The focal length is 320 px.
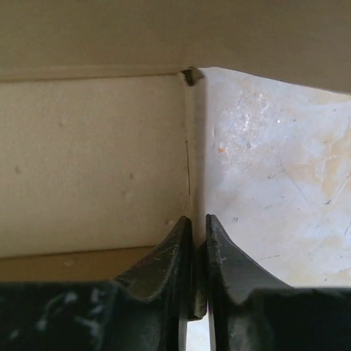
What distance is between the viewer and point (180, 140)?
147 mm

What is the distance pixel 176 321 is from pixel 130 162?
9.0cm

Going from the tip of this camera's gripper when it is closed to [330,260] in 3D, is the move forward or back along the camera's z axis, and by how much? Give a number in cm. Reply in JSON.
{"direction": "forward", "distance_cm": 2.8}

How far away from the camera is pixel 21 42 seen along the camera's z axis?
131mm

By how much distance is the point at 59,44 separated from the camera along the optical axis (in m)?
0.131

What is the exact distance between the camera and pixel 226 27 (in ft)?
0.422

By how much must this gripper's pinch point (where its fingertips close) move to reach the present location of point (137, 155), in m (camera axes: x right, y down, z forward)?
(-0.028, -0.031, 0.000)

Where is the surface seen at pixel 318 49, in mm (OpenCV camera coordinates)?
(62, -55, 131)

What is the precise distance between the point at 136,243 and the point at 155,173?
40 millimetres

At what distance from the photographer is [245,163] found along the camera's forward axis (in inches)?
6.02

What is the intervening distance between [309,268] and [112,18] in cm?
16.4

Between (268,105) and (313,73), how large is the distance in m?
0.024

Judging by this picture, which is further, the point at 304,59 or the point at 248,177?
the point at 248,177

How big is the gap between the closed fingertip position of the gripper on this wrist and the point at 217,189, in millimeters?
20

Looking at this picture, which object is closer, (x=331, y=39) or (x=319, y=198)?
(x=331, y=39)

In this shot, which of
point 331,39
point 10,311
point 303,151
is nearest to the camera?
point 10,311

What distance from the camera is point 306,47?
0.131 meters

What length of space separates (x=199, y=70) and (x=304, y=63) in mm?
47

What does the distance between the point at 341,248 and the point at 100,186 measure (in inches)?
5.40

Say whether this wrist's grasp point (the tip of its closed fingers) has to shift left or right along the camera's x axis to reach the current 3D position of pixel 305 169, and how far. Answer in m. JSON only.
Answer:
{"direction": "right", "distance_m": 0.054}

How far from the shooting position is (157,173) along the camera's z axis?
152 mm

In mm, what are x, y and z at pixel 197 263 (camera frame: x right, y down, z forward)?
(9, 36, 129)

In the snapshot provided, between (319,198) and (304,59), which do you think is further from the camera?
(319,198)

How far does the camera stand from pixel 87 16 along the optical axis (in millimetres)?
127

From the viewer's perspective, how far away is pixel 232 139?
0.485ft

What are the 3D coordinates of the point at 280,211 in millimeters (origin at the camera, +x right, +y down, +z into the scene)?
(56, 19, 163)

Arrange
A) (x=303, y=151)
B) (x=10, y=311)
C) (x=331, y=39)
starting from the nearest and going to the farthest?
(x=10, y=311) → (x=331, y=39) → (x=303, y=151)
